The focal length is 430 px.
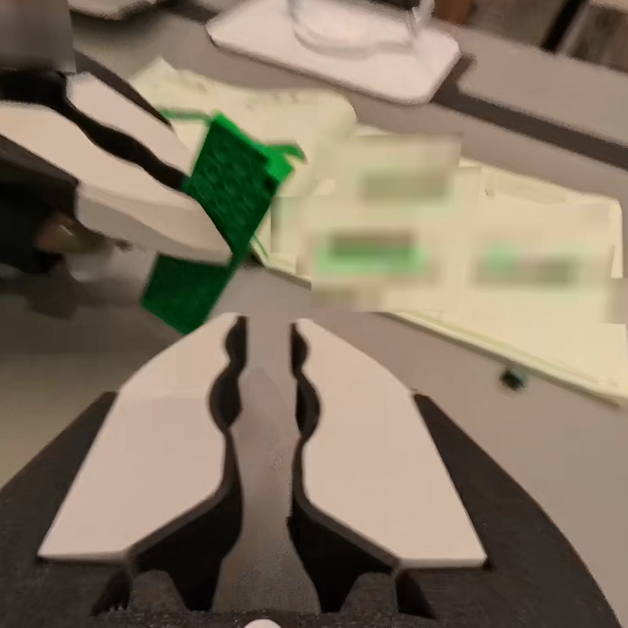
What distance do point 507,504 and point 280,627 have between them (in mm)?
44

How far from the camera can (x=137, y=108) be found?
180 millimetres

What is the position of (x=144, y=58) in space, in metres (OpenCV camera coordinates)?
(-0.159, -0.229, 0.397)

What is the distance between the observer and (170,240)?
15.0 centimetres

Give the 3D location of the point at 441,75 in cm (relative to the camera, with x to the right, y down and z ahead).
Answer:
(11.4, -22.1, 44.6)

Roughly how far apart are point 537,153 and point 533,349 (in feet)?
0.694

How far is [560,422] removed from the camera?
0.707ft

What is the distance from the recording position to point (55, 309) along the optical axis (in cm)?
21.0

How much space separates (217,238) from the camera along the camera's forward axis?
0.159 m

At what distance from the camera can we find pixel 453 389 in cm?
21.8

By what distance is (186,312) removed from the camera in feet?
0.629

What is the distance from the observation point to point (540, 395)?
0.735ft

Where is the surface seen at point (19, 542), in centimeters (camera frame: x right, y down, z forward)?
(-4.5, 3.5, 5.6)

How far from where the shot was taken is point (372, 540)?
0.063m
